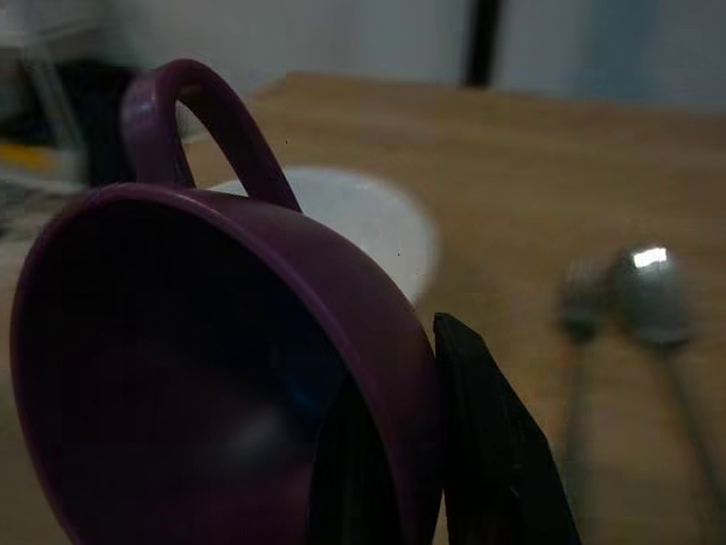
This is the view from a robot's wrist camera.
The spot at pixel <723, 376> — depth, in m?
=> 0.194 meters
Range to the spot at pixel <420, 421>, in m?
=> 0.065 meters
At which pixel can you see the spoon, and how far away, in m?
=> <647, 286>, 0.227 meters
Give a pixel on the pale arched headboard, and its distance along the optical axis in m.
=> not found
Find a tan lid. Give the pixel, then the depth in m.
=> tan lid not found
